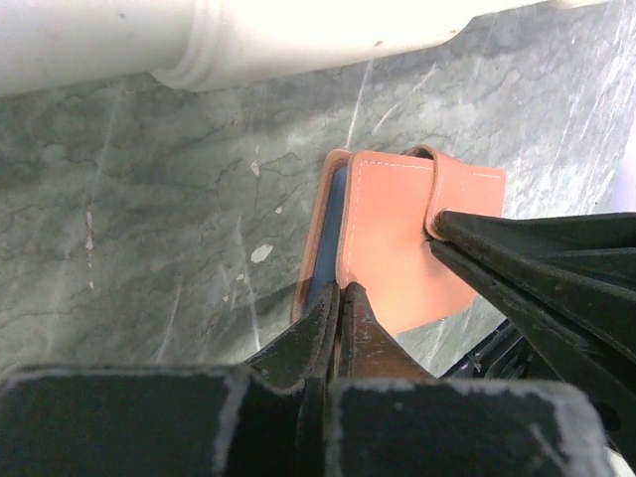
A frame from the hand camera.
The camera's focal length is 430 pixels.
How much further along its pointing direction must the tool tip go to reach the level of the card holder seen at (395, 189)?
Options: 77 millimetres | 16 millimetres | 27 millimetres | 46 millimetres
27 millimetres
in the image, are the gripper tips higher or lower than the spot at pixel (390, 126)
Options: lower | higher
lower
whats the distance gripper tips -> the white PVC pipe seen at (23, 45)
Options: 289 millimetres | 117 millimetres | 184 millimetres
117 millimetres
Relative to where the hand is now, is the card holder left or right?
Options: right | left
right
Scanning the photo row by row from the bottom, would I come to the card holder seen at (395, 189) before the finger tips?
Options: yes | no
no
